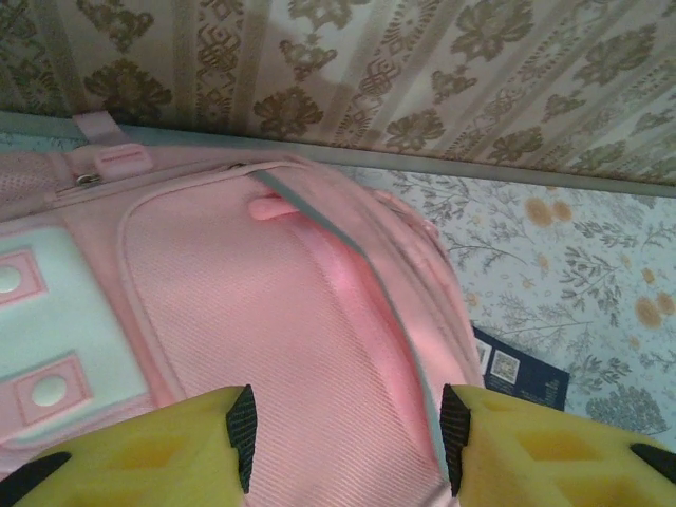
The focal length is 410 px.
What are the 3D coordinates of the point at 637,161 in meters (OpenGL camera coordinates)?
(0.414, 0.130, -0.570)

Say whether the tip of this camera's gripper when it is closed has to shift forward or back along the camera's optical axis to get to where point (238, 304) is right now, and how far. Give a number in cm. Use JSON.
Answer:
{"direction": "forward", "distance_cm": 12.4}

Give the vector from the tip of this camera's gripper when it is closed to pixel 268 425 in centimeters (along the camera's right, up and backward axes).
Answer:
(-3.7, -4.9, -10.6)

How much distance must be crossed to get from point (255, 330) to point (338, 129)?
283 mm

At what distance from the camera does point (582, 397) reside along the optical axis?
16.54 inches

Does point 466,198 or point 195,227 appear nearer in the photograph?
point 195,227

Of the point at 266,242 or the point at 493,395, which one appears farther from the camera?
the point at 266,242

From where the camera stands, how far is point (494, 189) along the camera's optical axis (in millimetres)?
491

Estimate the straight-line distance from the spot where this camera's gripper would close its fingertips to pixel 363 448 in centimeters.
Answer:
12.8

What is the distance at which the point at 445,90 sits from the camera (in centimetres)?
39.9

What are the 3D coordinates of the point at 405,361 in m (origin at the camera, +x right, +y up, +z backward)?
(0.037, -0.063, -0.240)

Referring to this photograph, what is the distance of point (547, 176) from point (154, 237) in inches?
19.79

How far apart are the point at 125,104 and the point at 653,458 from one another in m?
0.426

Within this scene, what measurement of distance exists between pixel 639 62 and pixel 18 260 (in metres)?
0.524

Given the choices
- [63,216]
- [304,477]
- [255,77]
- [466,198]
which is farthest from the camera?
[466,198]

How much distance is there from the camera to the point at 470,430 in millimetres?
75

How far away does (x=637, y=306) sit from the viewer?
49.7 centimetres

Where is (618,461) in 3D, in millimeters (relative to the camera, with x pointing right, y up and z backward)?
(41, -30, -60)

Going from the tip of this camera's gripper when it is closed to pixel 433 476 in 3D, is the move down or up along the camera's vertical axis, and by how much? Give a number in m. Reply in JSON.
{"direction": "down", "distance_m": 0.081}

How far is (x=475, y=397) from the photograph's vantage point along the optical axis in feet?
0.267

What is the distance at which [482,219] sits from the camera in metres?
0.467

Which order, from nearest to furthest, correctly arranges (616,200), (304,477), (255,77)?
(304,477), (255,77), (616,200)

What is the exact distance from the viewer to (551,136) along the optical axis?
490mm

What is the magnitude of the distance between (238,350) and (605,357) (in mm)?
426

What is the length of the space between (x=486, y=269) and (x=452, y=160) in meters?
0.153

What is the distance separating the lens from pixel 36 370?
0.191m

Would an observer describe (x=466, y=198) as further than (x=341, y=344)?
Yes
